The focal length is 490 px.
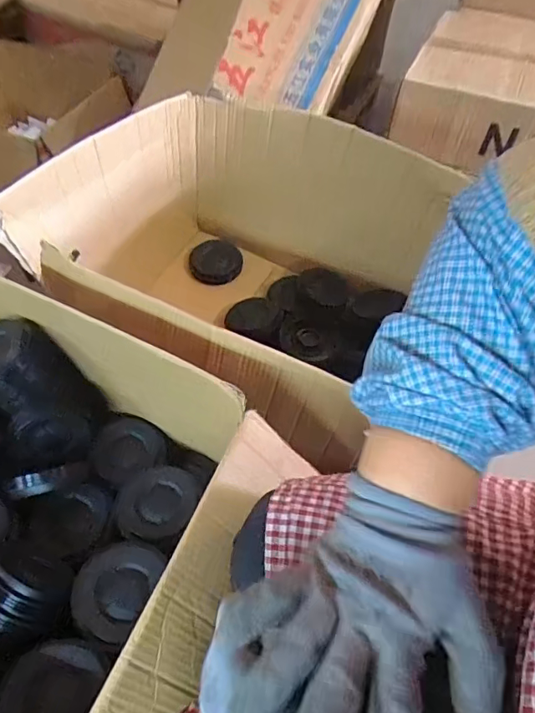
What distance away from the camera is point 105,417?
2.477ft

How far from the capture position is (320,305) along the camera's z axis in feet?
3.536

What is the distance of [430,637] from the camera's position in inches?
9.44

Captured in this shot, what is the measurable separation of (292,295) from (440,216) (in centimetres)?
33.4

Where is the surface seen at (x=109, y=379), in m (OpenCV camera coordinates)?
(-0.243, 0.036, 0.739)

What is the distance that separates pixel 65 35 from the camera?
1.722m

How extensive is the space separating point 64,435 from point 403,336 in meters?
0.570

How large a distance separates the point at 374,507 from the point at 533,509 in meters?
0.196

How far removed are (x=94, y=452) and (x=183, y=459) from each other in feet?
0.453

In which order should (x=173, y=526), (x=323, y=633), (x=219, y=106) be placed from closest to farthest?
(x=323, y=633), (x=173, y=526), (x=219, y=106)

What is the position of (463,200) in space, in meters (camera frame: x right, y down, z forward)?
(0.118, -0.093, 0.309)

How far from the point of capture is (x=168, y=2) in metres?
1.670

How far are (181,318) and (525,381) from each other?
484 millimetres

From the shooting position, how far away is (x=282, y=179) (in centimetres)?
105.0

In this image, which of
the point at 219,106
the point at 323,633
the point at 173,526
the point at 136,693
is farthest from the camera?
the point at 219,106

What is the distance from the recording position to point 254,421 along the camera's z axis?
1.830 feet

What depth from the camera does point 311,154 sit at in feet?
3.221

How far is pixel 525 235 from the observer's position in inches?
10.34

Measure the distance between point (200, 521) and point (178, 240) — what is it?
0.829 metres

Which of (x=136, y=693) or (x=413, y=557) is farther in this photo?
(x=136, y=693)

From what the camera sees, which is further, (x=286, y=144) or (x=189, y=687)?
(x=286, y=144)

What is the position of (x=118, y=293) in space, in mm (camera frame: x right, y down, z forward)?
(-213, -89, 695)

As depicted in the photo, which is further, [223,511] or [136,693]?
[223,511]
